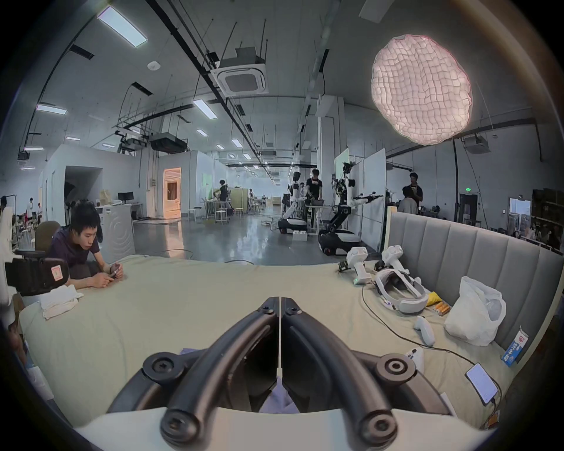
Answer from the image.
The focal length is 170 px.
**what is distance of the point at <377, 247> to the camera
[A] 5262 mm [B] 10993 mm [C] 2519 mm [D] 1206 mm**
C

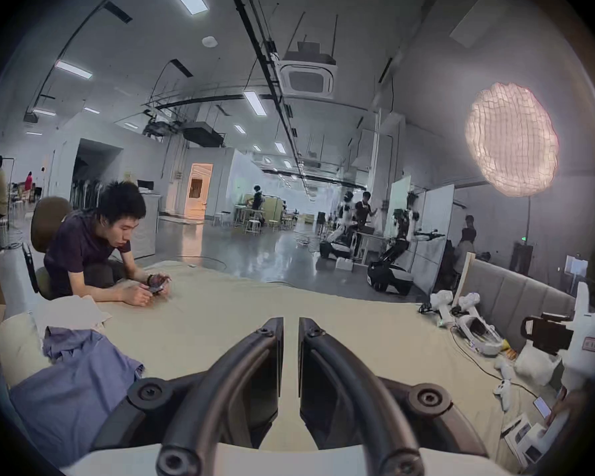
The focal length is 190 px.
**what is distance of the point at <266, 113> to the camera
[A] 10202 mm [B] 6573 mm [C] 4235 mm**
C

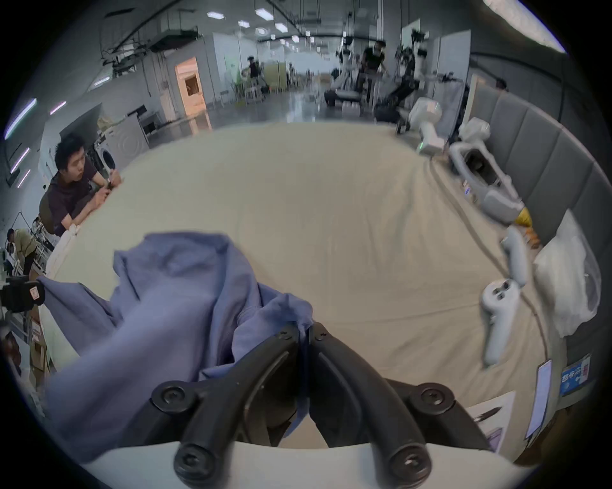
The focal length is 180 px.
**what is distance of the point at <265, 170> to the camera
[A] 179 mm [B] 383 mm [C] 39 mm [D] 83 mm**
B

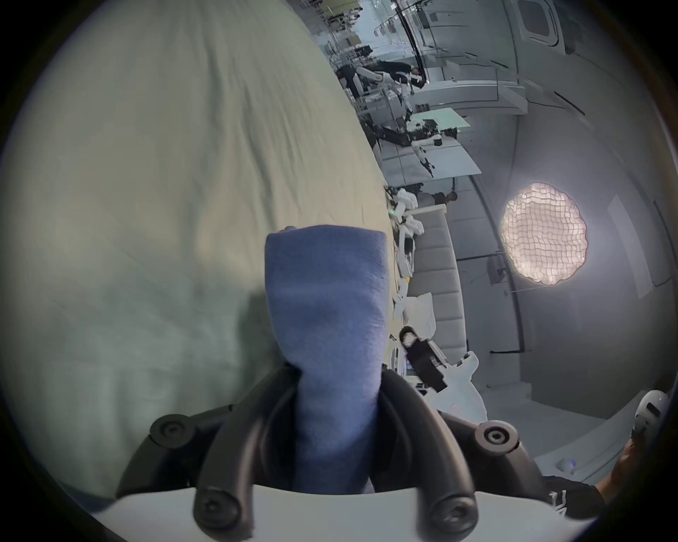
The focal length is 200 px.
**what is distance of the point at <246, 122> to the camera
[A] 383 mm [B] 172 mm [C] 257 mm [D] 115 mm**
B

